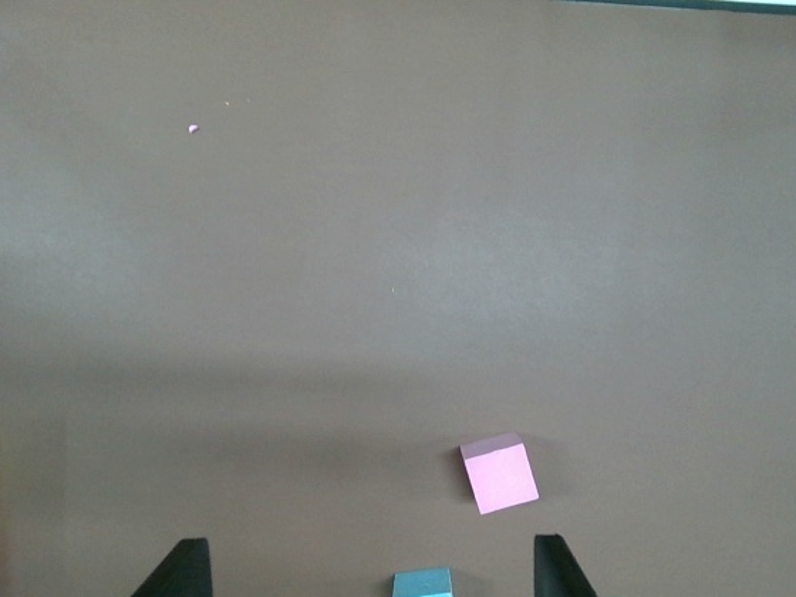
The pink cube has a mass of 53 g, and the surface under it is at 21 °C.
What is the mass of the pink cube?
The pink cube has a mass of 53 g.

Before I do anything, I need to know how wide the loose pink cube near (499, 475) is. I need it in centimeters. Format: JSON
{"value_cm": 6.2}

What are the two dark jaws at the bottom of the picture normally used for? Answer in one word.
Gripping

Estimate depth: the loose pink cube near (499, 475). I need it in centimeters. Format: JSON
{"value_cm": 55.0}

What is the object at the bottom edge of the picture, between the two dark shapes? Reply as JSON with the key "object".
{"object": "blue cube"}

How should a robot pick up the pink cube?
Turn to line up with the cube's angle, then close gently on two opposite sides.

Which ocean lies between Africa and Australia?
The Indian Ocean lies between Africa and Australia.

